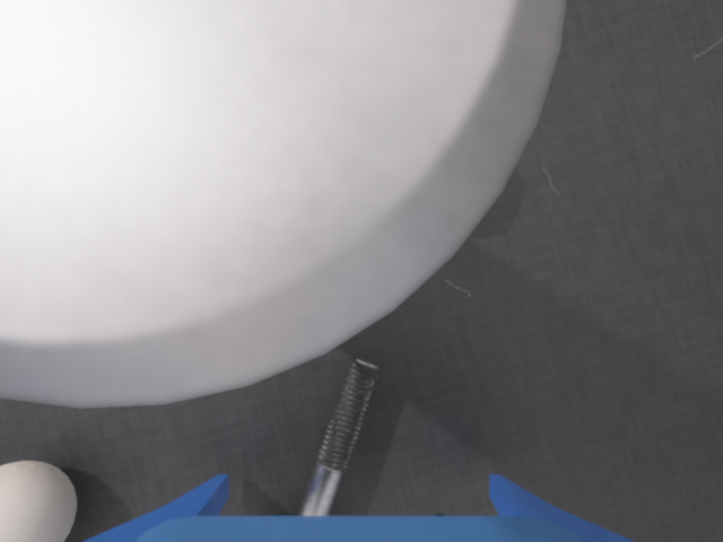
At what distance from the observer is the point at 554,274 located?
6.20 inches

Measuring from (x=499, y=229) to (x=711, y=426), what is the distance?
10.2 cm

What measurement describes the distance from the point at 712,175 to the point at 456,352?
0.369 ft

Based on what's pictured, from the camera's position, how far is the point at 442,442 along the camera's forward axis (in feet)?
0.51

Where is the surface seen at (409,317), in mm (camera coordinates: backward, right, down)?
(-155, 17, 16)

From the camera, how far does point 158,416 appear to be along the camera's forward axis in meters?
0.15

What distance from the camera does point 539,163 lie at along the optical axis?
15.9cm

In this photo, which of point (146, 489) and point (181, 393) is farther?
point (146, 489)

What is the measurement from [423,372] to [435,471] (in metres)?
0.03

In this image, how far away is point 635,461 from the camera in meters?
0.16

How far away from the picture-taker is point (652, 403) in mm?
157

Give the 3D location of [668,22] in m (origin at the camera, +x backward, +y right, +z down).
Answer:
(-0.162, 0.112, -0.091)

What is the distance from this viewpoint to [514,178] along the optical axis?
0.16m

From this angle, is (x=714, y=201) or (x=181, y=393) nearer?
(x=181, y=393)

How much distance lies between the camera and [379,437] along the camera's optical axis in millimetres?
154

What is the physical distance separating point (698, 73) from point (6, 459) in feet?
0.91
